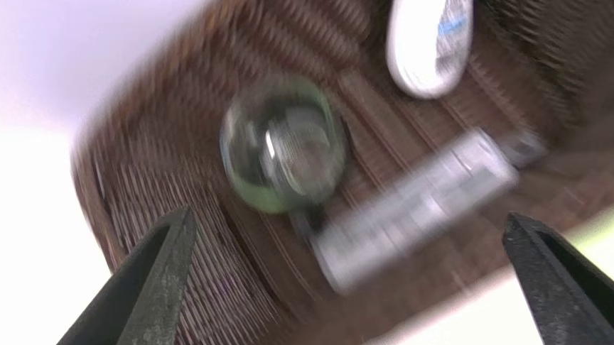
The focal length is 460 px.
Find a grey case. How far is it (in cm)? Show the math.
Pixel: (428, 196)
Edges: (320, 268), (504, 152)
Span in the image = sqrt((504 - 320)**2 + (268 - 152)**2) = 218 px
True span ~ 14.0 cm
Distance = focal length * true span / span in the image = 460 * 14.0 / 218 = 29.5 cm
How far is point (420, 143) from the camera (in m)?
0.299
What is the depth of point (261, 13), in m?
0.264
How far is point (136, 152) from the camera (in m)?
0.303
